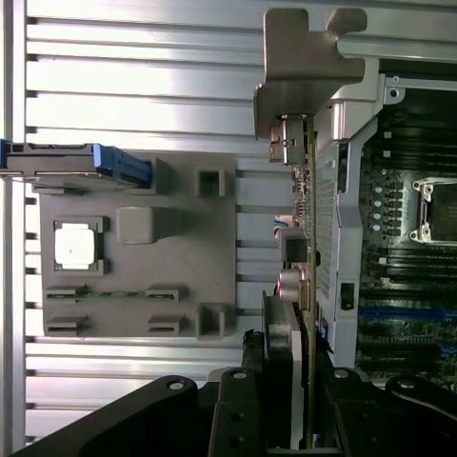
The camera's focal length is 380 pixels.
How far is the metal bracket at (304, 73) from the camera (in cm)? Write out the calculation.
True size ≈ 2.8 cm
Opposite edges: (265, 73), (364, 73)
Size in pixels = 364 − 265 = 99 px
Distance = focal length × true size / size in pixels = 380 × 2.8 / 99 = 10.7 cm
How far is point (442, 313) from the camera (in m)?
0.420
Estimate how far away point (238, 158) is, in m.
0.426
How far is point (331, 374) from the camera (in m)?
0.110
